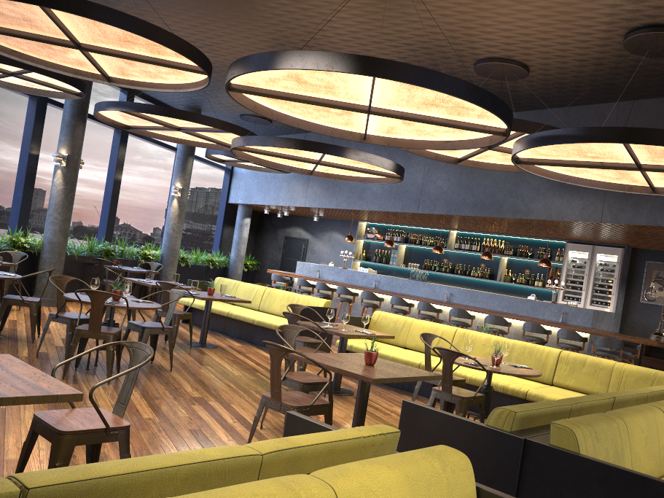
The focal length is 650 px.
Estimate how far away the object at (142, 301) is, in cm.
729.1
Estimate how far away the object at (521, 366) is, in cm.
669.3
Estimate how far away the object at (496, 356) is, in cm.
634.7
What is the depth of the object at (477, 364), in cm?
635.3
